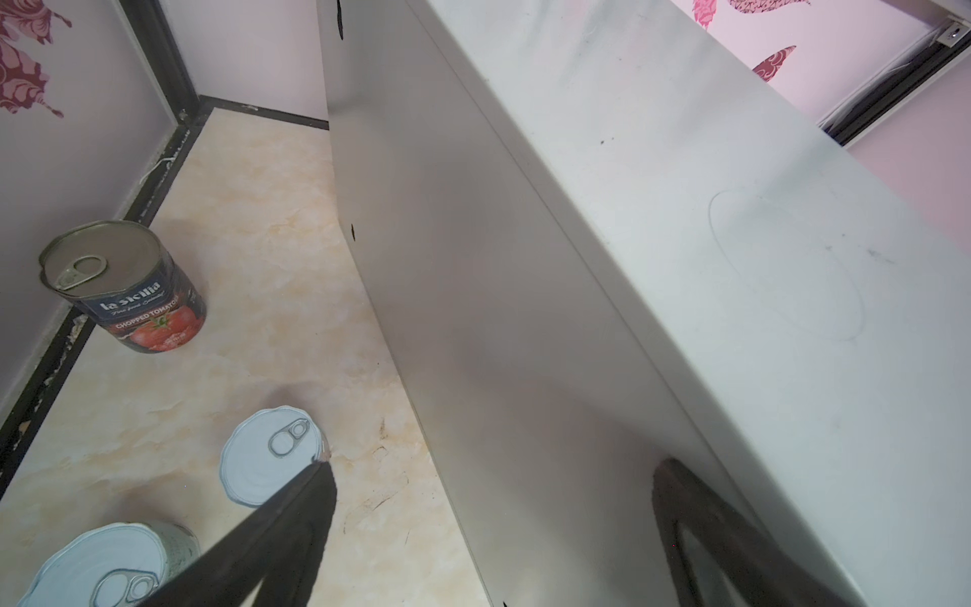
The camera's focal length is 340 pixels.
Work out how far the gripper fingertips are from the tomato can.
354 millimeters
